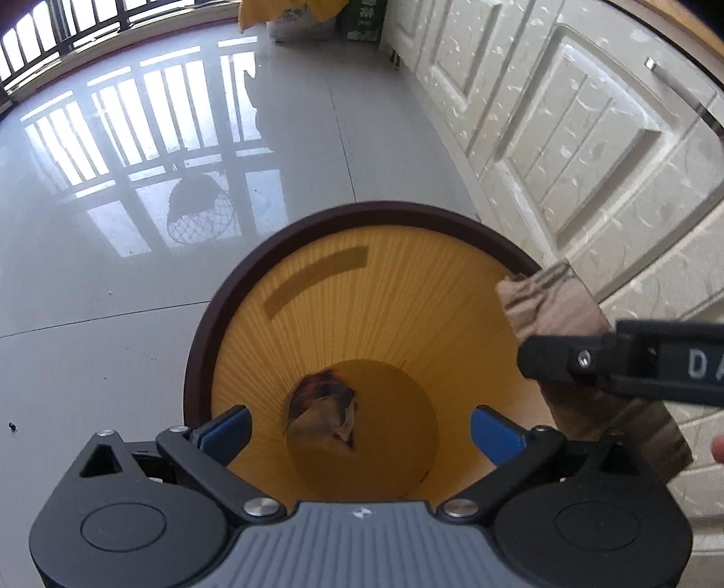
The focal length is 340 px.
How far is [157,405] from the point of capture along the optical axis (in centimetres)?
39.0

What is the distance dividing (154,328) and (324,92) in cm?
69.6

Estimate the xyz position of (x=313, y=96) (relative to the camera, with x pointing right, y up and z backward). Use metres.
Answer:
(-0.119, 0.584, -0.692)

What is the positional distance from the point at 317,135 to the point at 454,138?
0.928 ft

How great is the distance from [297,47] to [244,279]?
113.9 centimetres

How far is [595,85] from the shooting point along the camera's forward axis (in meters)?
0.219

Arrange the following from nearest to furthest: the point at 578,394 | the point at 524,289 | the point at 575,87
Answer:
the point at 578,394 < the point at 524,289 < the point at 575,87

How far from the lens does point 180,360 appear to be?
1.371 ft

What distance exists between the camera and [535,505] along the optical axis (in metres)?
0.056

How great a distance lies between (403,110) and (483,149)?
0.338 metres

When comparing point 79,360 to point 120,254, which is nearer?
point 79,360

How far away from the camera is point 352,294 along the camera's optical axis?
289 millimetres

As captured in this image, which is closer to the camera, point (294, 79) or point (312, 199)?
point (312, 199)

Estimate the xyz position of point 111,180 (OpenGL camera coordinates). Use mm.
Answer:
(-549, 328, -535)

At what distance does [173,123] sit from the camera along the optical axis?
61.9 centimetres

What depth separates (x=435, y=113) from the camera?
2.074 feet

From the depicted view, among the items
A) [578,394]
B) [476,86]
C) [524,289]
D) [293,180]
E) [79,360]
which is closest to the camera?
[578,394]

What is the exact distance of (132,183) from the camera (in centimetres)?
53.5

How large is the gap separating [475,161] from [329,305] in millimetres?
411

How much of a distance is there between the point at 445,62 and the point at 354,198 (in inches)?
14.30

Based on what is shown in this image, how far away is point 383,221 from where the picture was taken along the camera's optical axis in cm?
22.1

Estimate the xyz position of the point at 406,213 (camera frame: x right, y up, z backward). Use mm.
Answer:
(31, 78, -217)
